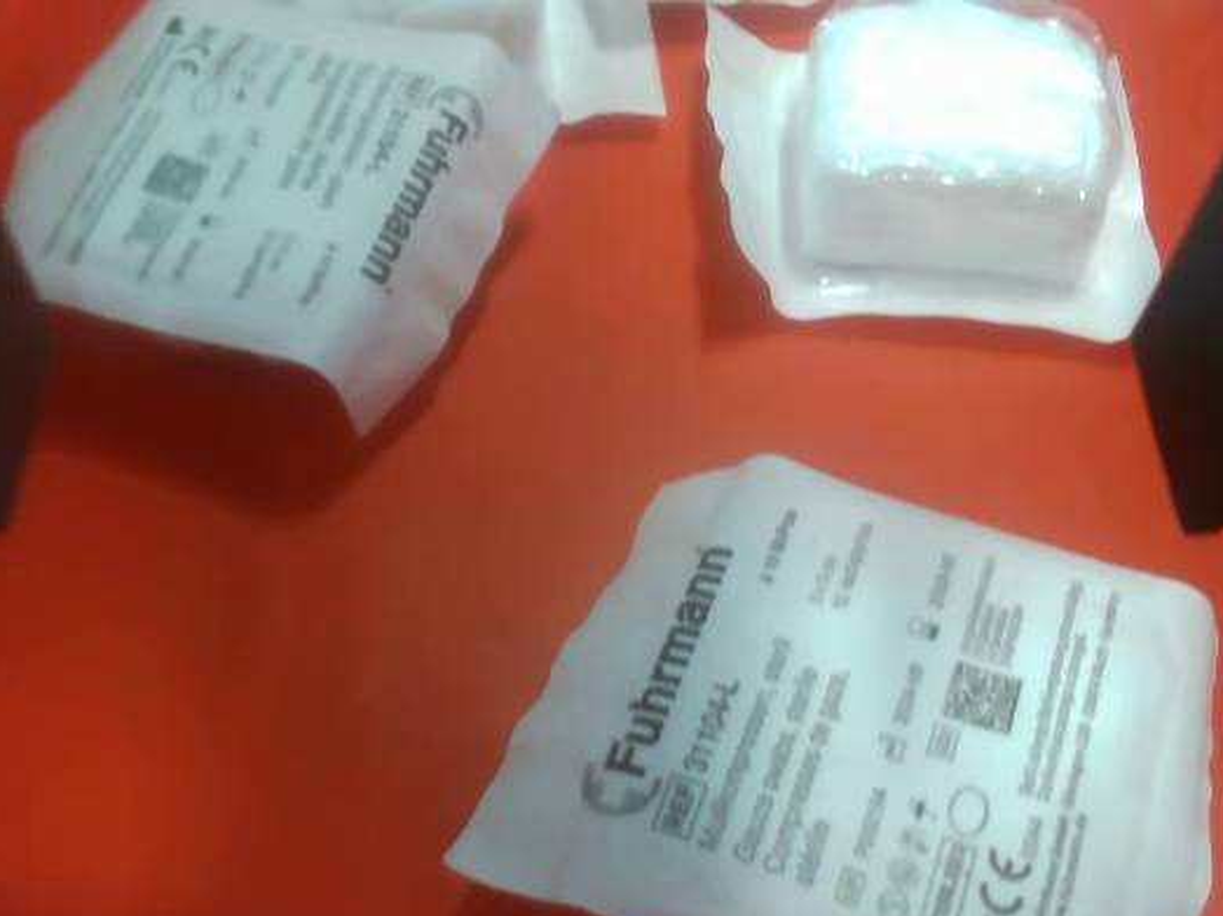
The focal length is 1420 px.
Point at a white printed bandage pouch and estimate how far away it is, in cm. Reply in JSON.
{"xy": [865, 748], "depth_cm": 17.6}
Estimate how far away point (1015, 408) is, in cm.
24.1
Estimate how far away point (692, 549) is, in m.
0.196
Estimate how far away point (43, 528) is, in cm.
22.6
